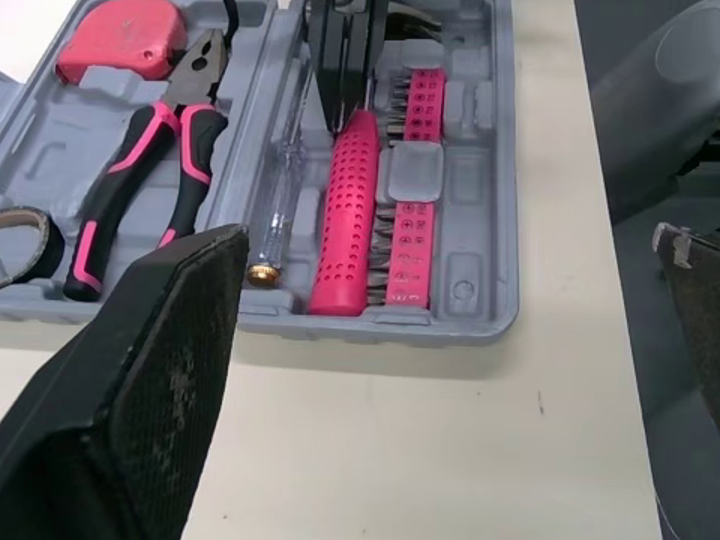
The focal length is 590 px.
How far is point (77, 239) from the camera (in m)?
0.245
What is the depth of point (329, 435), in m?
0.212
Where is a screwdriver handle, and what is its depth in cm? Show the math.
Location: (153, 125)
Edges: (69, 298), (163, 103)
Size in pixels = √((163 - 69)² + (298 - 103)²) = 216 px
Actual size ≈ 9.8 cm
Distance from the camera = focal length × actual size / size in pixels = 590 × 9.8 / 216 = 26.8 cm
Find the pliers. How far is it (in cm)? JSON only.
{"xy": [186, 113], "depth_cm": 28.0}
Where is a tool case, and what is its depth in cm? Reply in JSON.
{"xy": [50, 132], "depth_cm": 29.0}
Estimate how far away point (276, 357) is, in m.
0.229
